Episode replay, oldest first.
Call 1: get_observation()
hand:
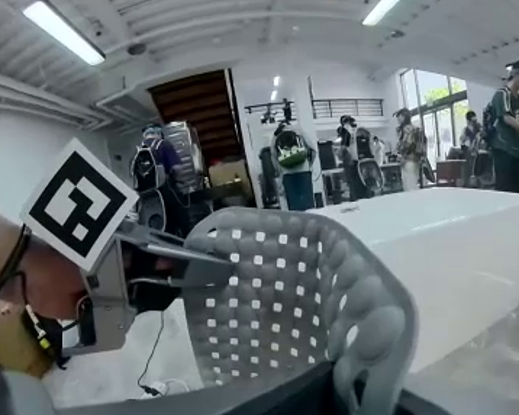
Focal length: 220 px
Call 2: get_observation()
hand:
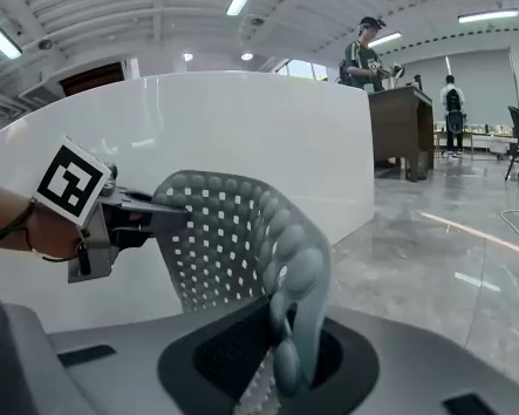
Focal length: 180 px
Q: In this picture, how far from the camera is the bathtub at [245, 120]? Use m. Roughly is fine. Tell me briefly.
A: 0.4m, roughly.
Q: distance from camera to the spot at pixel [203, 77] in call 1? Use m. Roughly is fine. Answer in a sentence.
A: It's 3.6m away.
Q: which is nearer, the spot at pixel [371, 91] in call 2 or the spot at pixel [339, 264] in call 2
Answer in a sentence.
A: The spot at pixel [339, 264] in call 2 is nearer.
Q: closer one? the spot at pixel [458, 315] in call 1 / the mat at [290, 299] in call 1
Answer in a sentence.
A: The mat at [290, 299] in call 1 is nearer.
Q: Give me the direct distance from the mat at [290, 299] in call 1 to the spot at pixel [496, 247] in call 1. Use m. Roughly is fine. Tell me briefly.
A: Estimated: 0.8m.
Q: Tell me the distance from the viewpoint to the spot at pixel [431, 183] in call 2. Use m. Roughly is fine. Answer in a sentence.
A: The camera is 1.0m from the spot at pixel [431, 183] in call 2.
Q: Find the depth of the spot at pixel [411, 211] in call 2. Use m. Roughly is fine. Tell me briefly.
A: 0.7m from the camera.
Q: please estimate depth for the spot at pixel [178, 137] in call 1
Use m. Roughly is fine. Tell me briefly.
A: Approximately 3.4m.
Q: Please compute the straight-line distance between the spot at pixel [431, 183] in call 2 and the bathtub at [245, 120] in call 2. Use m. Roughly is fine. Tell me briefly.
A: Around 1.5m, point to point.
